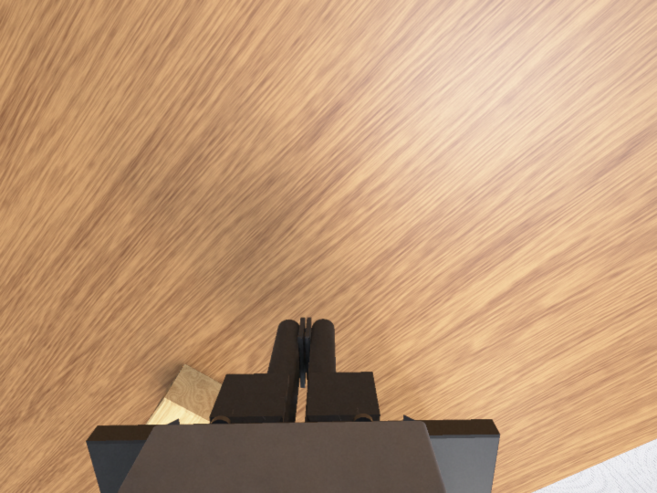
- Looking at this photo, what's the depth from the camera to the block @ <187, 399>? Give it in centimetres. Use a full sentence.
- Looking through the camera, the block @ <187, 399> is about 26cm away.
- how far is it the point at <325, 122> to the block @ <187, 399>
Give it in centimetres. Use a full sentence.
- The Euclidean distance from the point at <325, 122> to the block @ <187, 399> measures 20cm.
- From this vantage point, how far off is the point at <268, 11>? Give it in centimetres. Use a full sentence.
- From the viewpoint of this photo, the point at <268, 11> is 18cm away.
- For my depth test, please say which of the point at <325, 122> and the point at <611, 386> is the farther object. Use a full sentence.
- Depth comparison of the point at <325, 122> and the point at <611, 386>: the farther is the point at <611, 386>.
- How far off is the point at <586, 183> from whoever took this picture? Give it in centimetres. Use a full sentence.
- In camera coordinates, the point at <586, 183> has a depth of 20cm.
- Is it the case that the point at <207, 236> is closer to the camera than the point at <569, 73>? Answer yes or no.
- no
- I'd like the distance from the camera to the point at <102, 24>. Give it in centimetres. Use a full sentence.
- The z-distance from the camera to the point at <102, 24> is 19cm.
